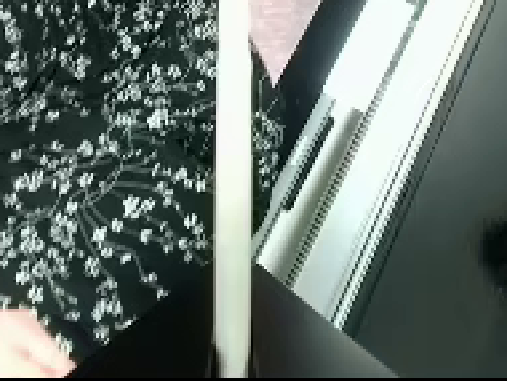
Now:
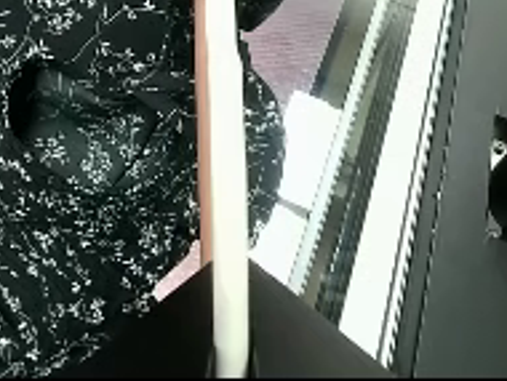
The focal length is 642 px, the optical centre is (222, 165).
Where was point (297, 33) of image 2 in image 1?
out of view
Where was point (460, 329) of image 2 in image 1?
out of view
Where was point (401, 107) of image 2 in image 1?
out of view
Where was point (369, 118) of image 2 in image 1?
out of view
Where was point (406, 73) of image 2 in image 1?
out of view
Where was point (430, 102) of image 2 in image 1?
out of view
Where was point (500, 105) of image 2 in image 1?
out of view
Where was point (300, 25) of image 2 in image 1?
out of view
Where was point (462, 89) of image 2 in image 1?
out of view
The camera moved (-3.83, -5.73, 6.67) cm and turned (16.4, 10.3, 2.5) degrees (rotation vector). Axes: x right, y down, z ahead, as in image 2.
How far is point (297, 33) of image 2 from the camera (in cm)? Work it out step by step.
Match in image 1: out of view, so can't triangulate
Depth ≈ 60.3 cm
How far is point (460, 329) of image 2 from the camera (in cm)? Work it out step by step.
Match in image 1: out of view, so can't triangulate
Depth ≈ 44.3 cm
